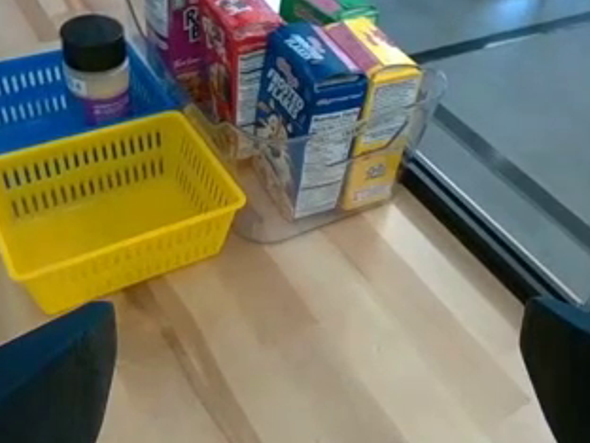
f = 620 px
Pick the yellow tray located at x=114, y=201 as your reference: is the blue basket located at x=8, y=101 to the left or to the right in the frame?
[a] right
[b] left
[b]
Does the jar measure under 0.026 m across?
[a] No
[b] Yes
[a]
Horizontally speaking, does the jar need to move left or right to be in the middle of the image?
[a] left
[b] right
[b]
